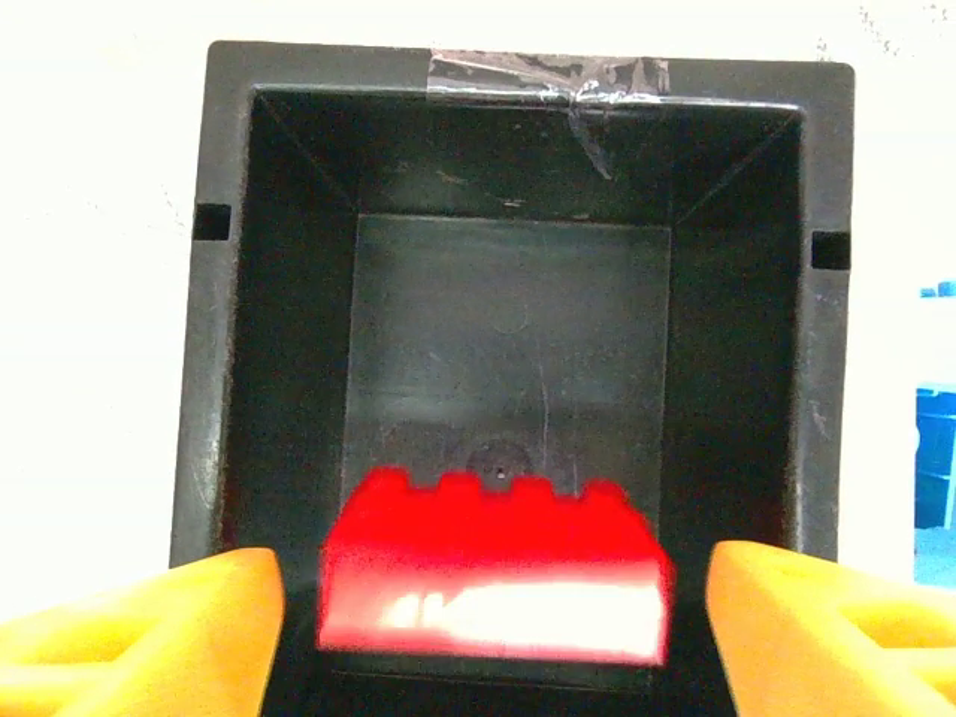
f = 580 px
pre-approach TCP alignment for the black container at <223, 299> (metres; use signs: + is left and up) = [0.049, 0.035]
the black container at <223, 299> approach-axis distance ahead of gripper (metres) = 0.030
